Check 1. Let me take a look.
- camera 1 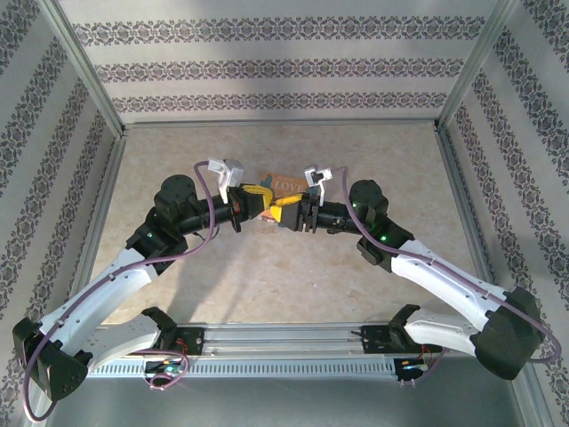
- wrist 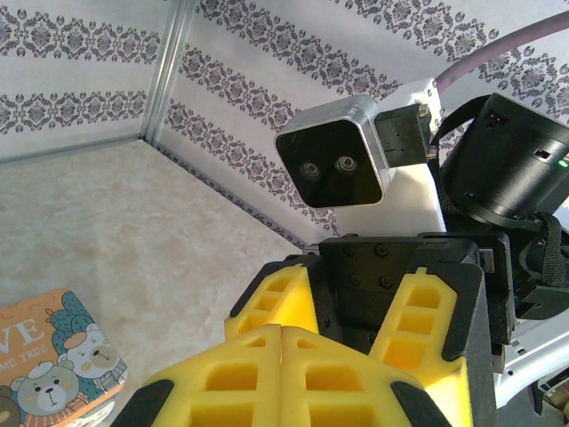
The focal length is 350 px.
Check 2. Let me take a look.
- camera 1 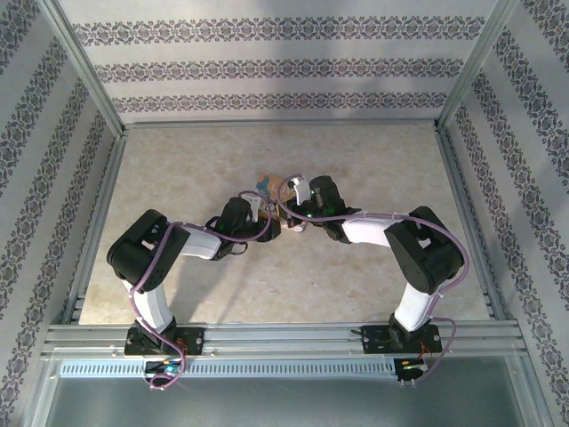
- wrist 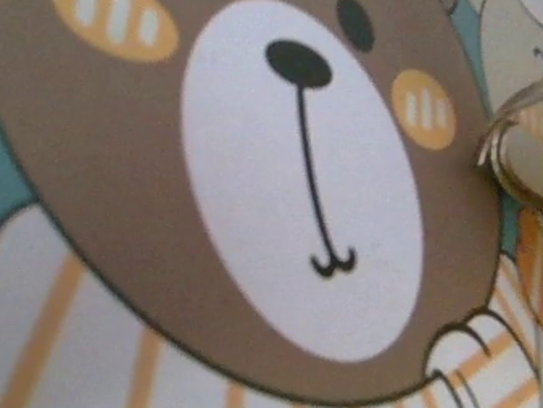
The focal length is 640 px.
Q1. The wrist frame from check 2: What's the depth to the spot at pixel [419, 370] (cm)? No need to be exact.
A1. 5 cm

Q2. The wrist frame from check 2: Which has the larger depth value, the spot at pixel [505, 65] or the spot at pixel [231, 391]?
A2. the spot at pixel [505, 65]

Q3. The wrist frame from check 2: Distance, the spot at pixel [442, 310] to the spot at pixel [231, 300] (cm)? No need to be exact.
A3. 2 cm

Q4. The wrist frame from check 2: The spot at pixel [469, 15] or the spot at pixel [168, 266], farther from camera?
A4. the spot at pixel [469, 15]

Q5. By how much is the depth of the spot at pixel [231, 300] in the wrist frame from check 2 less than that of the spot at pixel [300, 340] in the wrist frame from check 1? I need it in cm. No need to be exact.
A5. 4 cm

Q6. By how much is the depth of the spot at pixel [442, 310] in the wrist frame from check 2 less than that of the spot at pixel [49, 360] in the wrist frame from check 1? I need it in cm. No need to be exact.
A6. 26 cm

